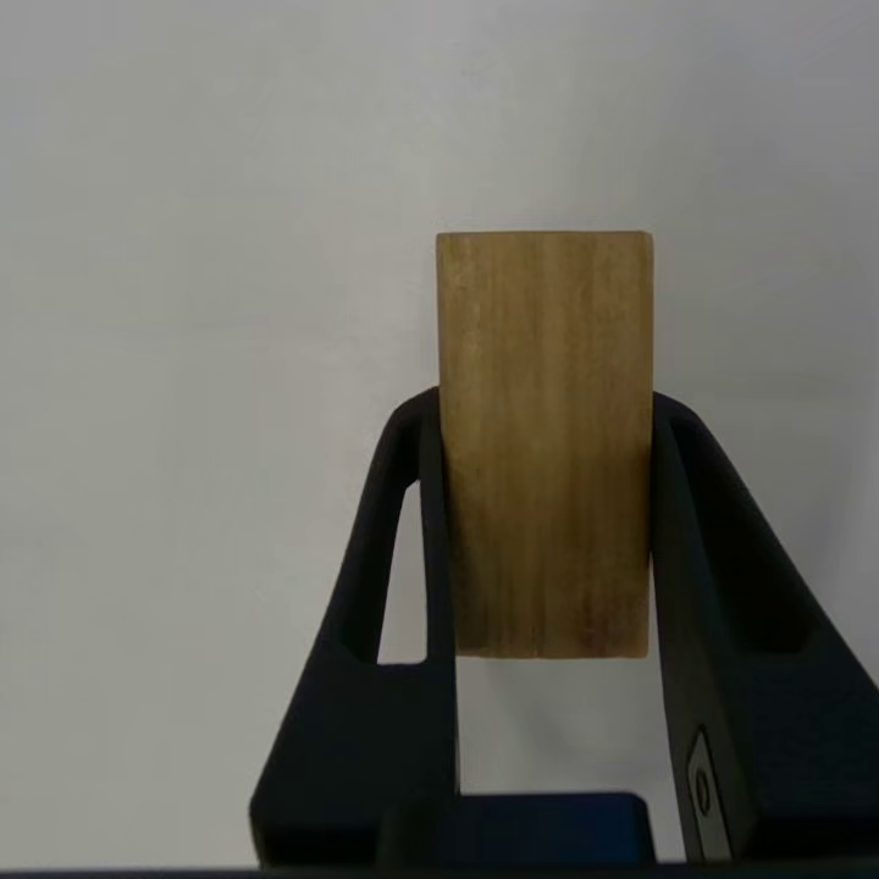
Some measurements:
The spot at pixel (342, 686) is 0.08 metres above the table.
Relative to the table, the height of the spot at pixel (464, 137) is 0.00 metres.
